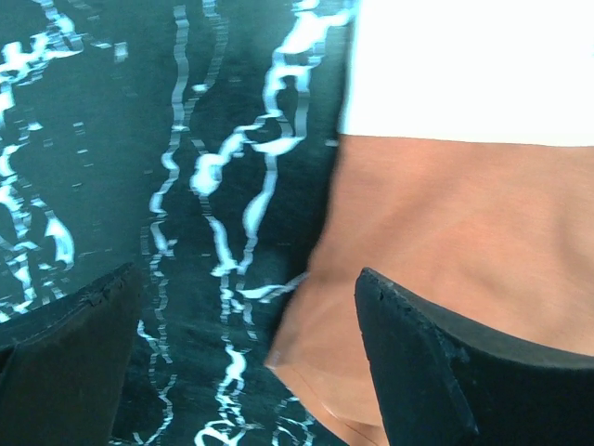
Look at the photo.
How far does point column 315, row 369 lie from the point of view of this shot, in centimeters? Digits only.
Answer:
21.9
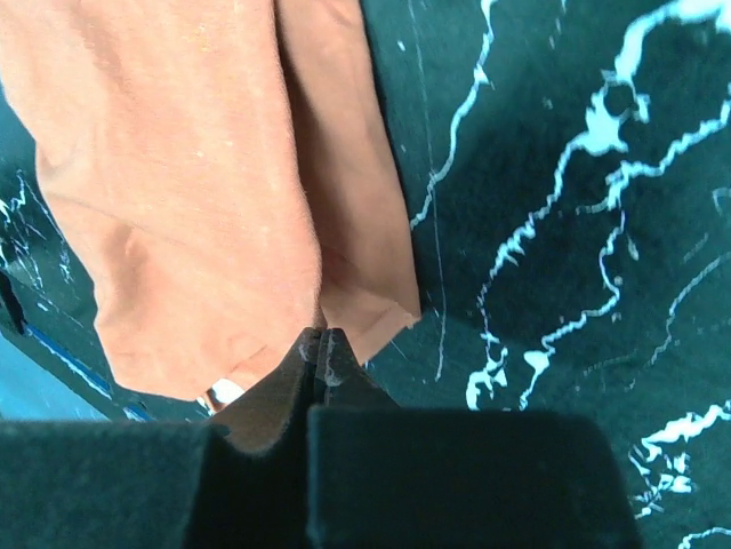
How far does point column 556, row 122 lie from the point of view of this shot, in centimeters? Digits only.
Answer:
11.1
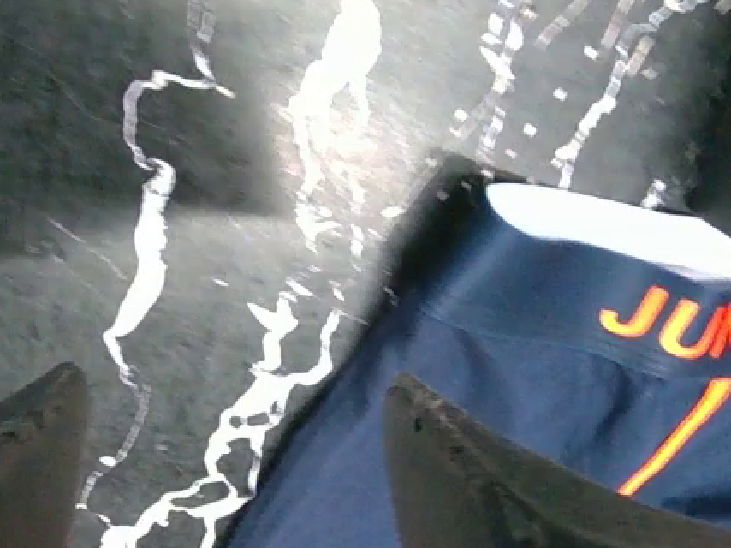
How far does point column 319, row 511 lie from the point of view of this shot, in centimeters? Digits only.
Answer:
24.0
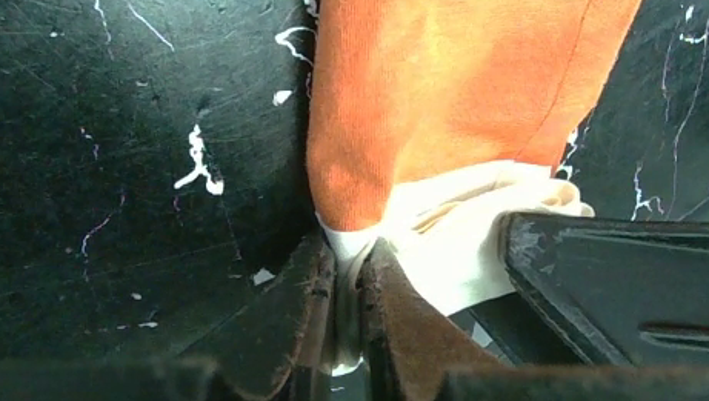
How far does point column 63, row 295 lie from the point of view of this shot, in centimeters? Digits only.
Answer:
11.9
